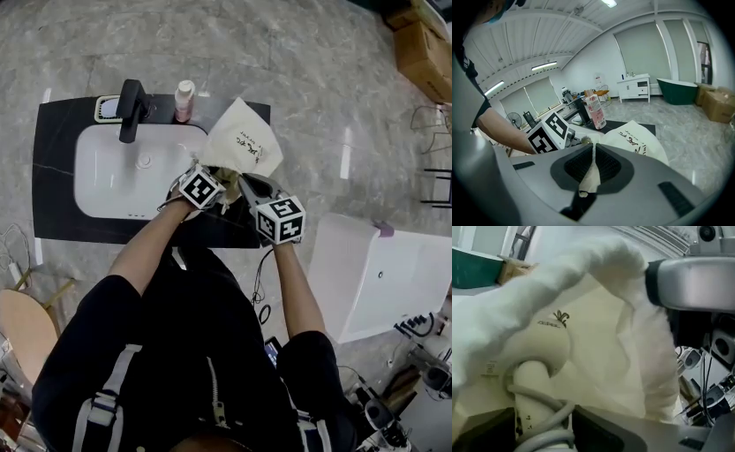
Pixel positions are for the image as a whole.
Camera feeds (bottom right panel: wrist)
Question: please estimate depth for the point at x=519, y=233
Report lengths in metres. Roughly is fine. Leave out the unit.
Answer: 2.3

Question: Depth estimate for the point at x=574, y=233, please. Report lengths in metres. Roughly is fine. Leave out the unit.
Answer: 3.7

Question: Let me know the depth of the point at x=486, y=285. Report lengths in metres. Roughly is fine. Leave out the unit.
Answer: 1.6

